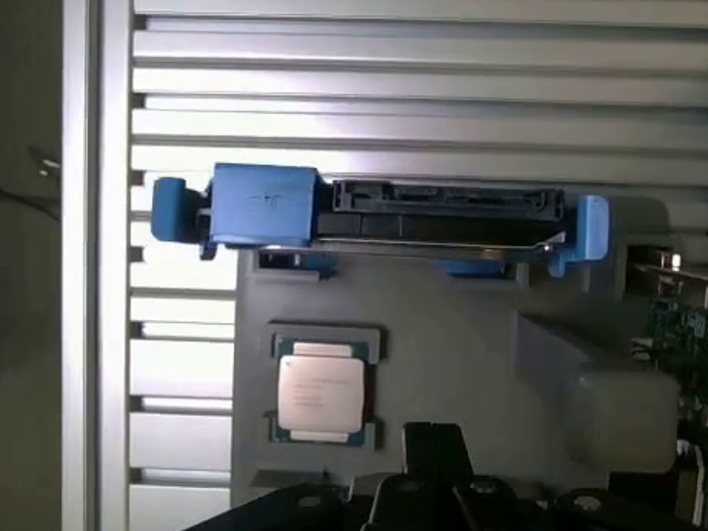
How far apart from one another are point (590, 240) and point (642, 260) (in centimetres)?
13.3

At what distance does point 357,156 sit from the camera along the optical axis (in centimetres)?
31.4

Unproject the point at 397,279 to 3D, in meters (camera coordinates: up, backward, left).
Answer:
(-0.007, -0.307, -0.023)

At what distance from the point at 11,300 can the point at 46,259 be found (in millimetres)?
109

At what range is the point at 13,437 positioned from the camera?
1197mm

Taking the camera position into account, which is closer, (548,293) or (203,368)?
(548,293)

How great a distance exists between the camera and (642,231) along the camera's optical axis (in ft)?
0.993

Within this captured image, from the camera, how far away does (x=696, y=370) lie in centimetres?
23.7

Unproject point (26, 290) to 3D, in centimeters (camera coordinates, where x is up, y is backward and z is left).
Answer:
(-4.7, -117.6, 62.3)

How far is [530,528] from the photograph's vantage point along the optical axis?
3.60 inches

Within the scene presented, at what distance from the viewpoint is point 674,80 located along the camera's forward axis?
30.0 cm

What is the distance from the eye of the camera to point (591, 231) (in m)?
0.145

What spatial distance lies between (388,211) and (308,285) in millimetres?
156

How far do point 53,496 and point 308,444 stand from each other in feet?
3.656

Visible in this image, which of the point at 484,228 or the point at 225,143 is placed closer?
the point at 484,228

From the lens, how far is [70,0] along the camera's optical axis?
1.050 ft

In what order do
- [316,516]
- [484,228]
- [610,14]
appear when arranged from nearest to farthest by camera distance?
[316,516], [484,228], [610,14]

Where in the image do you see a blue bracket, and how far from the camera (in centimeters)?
[267, 205], 15.6 centimeters

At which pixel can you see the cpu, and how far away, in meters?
[322, 394], 0.299 meters
